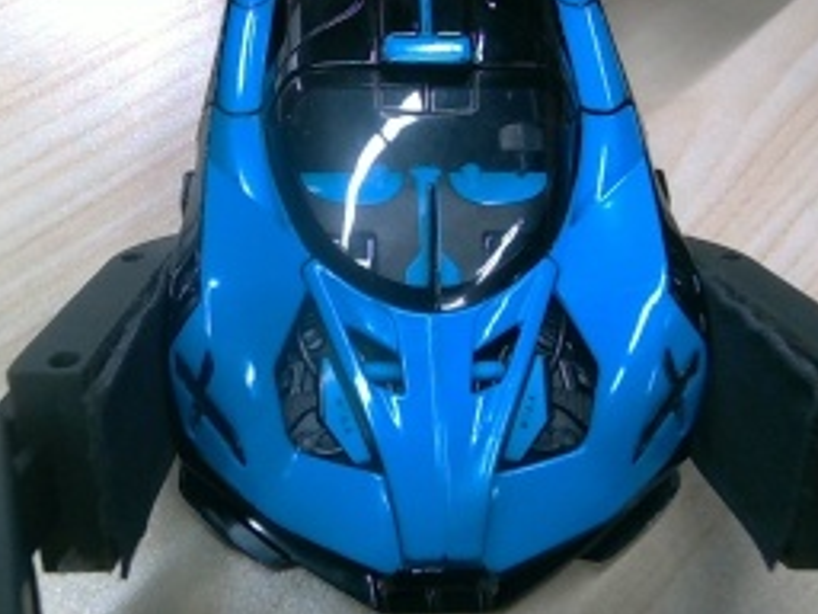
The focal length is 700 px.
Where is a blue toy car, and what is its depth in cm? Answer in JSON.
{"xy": [436, 369], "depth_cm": 7.4}
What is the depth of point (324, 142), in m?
0.084
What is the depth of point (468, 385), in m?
0.074
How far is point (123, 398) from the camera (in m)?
0.068
